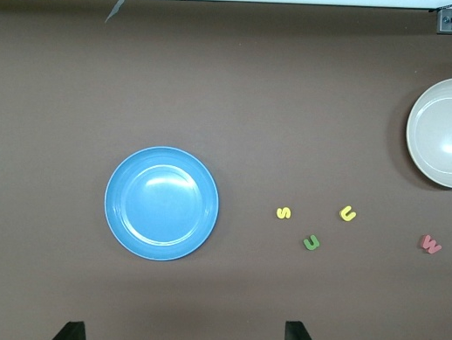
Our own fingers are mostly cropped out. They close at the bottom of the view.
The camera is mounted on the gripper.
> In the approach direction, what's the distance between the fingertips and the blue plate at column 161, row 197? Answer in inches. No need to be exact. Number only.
17
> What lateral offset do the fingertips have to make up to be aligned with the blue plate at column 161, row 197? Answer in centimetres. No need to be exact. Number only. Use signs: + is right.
-7
